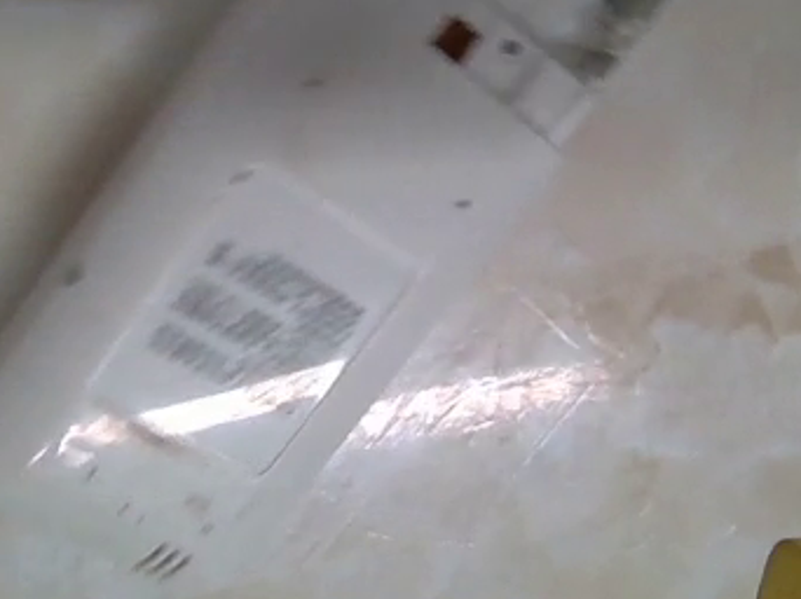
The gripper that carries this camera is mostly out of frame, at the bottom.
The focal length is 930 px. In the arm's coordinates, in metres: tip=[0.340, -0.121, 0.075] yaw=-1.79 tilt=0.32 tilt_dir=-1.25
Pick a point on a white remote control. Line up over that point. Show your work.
White remote control: at (303, 239)
Where the gripper would land: (230, 390)
Offset right in the picture ~ 0.010 m
Offset up in the picture ~ 0.023 m
Picture right, in the arm's axes = (cos(yaw), sin(yaw)) = (cos(-1.79), sin(-1.79)) = (-0.217, -0.976)
Picture up, in the arm's axes = (-sin(yaw), cos(yaw)) = (0.976, -0.217)
Move = offset right * picture right + offset up * picture up = 0.010 * (-0.217, -0.976) + 0.023 * (0.976, -0.217) = (0.020, -0.015) m
New position = tip + move = (0.340, -0.121) + (0.020, -0.015) = (0.360, -0.136) m
Length of the move = sqrt(0.020**2 + (-0.015)**2) = 0.025 m
Lined up to begin with (within 0.02 m)? 0.025 >= 0.02, so no
